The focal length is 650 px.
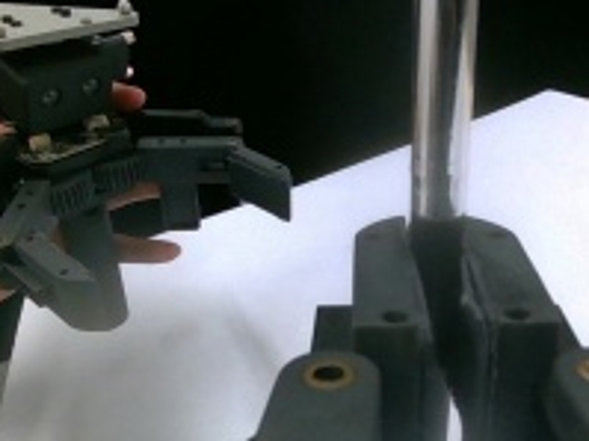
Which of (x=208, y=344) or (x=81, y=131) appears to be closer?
(x=81, y=131)

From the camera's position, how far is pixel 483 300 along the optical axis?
0.079 meters

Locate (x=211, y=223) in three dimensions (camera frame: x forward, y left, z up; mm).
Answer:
(553, 67, -3)

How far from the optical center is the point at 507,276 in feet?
0.276

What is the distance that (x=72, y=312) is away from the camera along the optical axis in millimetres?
227

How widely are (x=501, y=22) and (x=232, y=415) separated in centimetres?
99.8

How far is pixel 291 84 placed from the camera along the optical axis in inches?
40.14

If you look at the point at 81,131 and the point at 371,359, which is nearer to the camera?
the point at 371,359

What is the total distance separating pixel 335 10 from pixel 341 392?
989 millimetres

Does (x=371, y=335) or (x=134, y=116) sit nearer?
(x=371, y=335)

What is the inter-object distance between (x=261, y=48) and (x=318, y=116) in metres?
0.138

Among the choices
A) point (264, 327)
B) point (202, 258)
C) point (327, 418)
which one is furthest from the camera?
point (202, 258)

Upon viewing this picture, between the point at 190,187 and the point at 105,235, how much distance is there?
4.9cm

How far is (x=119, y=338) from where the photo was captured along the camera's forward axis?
42.8 cm

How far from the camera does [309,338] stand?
0.366 m

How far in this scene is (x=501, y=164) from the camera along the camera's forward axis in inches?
19.48

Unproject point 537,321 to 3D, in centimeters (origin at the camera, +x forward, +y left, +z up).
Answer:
(7.1, -2.8, -1.2)

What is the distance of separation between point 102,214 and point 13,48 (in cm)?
9.5

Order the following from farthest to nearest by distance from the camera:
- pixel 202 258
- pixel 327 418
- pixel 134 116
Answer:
pixel 202 258 > pixel 134 116 > pixel 327 418

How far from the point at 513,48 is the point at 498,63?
41 millimetres

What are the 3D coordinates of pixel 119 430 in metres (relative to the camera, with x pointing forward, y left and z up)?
(0.346, 0.090, -0.110)

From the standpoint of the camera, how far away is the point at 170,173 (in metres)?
0.322

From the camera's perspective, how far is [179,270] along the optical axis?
0.491m
